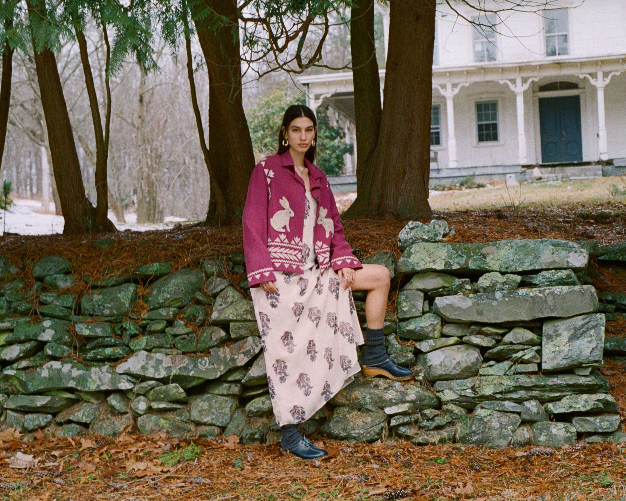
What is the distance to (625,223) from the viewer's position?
5.63 meters

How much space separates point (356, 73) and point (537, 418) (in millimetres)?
3653

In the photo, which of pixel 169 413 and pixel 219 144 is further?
pixel 219 144

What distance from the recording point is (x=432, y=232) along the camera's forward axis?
13.5ft

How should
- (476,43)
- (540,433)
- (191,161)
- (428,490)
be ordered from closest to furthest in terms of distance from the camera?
(428,490) → (540,433) → (476,43) → (191,161)

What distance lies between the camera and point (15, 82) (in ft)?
70.4

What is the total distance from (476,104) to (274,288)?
52.2ft

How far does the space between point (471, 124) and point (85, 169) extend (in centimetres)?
2990

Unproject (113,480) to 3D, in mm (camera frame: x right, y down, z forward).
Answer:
(-1057, 1221, 3295)

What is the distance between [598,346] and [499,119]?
599 inches

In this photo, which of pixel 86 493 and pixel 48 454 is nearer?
pixel 86 493

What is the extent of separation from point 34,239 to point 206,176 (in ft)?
69.9

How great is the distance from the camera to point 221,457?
361 cm

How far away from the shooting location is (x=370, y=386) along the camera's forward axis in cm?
382

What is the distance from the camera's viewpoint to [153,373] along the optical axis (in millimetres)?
3970

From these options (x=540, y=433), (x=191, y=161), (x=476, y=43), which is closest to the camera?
(x=540, y=433)

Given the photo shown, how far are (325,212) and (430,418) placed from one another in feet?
4.55

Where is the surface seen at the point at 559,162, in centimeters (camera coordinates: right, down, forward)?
(666, -238, 1679)

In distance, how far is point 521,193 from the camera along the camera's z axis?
37.5 ft

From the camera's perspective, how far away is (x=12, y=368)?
13.7 feet

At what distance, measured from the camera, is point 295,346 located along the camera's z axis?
140 inches

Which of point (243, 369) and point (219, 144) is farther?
point (219, 144)

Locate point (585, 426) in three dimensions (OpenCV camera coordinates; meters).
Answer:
(1.55, 1.00, 3.55)
